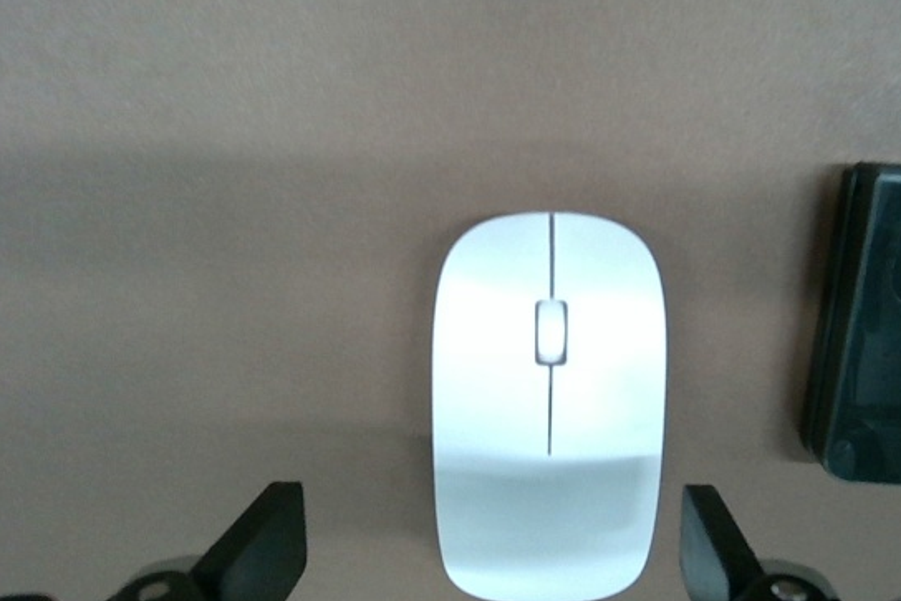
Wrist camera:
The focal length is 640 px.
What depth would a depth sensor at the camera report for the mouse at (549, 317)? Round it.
about 6 inches
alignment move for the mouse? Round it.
1 inch right / 2 inches up
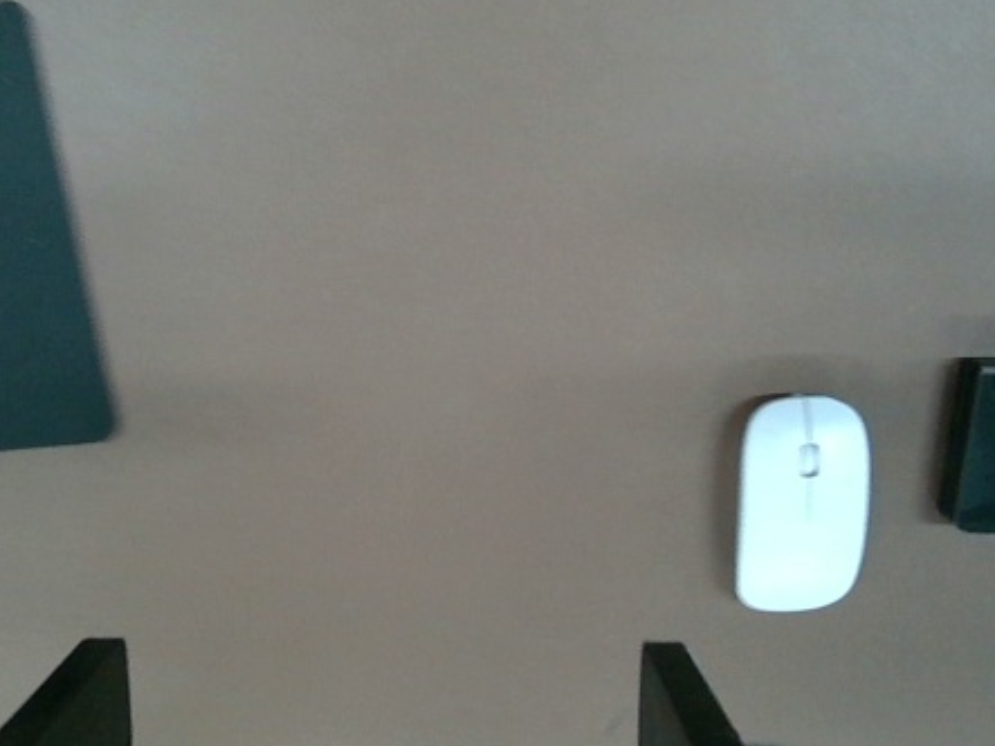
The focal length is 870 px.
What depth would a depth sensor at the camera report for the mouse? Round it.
about 16 inches
